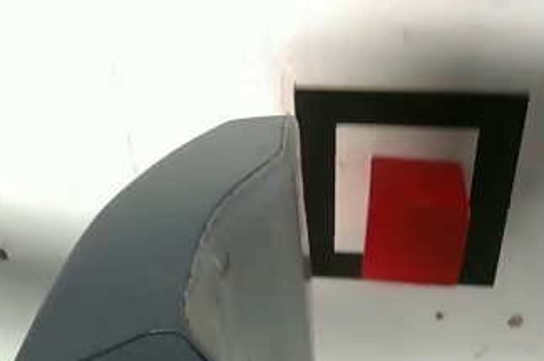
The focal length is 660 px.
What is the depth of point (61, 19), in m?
0.275
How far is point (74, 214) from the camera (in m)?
0.333
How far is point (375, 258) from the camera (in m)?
0.269
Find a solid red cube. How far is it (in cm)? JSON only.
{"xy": [420, 211], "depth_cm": 25.7}
